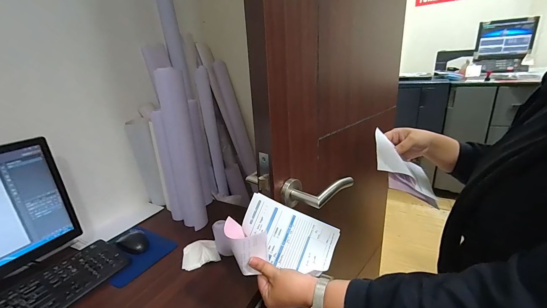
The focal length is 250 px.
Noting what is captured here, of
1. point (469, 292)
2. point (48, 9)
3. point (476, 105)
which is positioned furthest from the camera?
point (476, 105)

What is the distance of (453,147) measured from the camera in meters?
0.519

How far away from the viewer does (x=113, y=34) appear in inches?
29.52

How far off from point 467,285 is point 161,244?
28.43 inches

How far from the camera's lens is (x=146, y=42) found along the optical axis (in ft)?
2.915

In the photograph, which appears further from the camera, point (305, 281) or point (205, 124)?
point (205, 124)

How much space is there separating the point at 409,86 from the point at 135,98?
230.0 centimetres

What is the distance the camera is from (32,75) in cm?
51.0

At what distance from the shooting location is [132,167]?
0.938 meters

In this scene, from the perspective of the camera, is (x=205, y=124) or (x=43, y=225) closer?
(x=43, y=225)

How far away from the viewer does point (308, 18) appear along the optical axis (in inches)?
16.72

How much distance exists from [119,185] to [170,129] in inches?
14.10

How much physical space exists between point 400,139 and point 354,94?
0.146m

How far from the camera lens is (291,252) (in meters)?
0.426

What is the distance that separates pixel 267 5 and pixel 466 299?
0.424 metres

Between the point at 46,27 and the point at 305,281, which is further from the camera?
the point at 46,27

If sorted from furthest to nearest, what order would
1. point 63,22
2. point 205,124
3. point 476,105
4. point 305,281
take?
1. point 476,105
2. point 205,124
3. point 63,22
4. point 305,281

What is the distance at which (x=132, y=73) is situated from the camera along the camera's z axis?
854 mm

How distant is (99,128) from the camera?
2.563 feet

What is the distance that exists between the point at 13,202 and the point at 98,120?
29.3 centimetres

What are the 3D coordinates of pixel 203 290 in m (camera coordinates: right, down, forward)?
(-0.163, 0.315, 0.585)

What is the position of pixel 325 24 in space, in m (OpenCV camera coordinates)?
(0.097, -0.241, 0.472)

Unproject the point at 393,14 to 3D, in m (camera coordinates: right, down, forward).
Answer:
(0.325, -0.379, 0.686)
